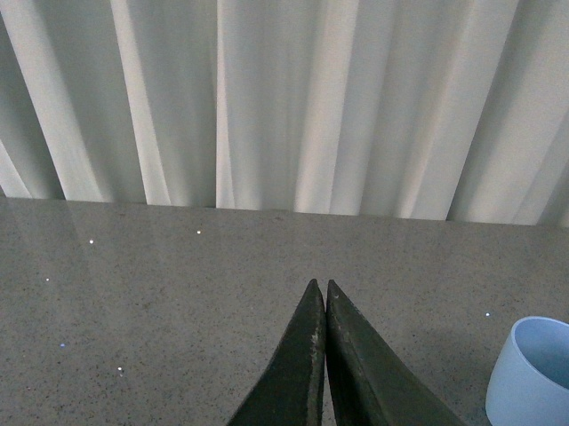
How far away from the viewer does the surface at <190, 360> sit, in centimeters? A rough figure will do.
38 centimeters
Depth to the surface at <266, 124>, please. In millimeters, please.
589 millimeters
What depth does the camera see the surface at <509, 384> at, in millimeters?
297 millimeters
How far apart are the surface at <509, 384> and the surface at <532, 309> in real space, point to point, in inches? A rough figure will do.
9 inches
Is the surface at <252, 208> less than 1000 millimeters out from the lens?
yes
